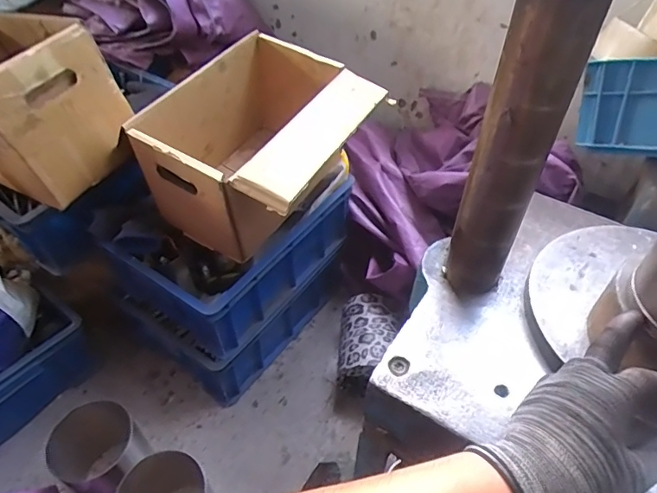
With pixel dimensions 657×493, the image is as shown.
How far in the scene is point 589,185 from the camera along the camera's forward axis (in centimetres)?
103.4

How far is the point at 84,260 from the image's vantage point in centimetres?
90.3

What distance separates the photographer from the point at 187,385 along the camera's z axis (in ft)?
3.167

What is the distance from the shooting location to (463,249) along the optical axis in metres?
0.526

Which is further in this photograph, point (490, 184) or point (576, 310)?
point (576, 310)

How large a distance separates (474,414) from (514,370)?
0.070 meters

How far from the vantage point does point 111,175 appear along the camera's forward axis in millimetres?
814

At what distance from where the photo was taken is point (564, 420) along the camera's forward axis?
34.9cm

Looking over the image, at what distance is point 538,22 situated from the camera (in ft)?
1.149

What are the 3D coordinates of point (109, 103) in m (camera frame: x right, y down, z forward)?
(-0.338, -0.221, 0.758)

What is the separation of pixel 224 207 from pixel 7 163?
0.973 ft

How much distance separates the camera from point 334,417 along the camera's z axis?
91.7 centimetres

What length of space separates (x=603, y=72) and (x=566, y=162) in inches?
7.00

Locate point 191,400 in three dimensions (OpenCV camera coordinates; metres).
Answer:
(-0.265, 0.300, 0.949)

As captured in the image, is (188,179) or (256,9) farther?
(256,9)

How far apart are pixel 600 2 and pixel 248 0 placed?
107.1 centimetres

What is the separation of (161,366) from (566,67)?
88.5cm

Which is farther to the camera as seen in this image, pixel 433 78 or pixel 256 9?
pixel 256 9

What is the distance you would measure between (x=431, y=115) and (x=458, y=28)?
194 mm

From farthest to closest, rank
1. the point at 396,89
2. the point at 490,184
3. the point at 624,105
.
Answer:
the point at 396,89, the point at 624,105, the point at 490,184

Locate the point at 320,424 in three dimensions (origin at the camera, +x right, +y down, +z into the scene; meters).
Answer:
(-0.015, 0.331, 0.906)

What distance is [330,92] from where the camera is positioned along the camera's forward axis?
76.6 centimetres

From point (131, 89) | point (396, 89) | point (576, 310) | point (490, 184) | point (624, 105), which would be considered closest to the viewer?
point (490, 184)
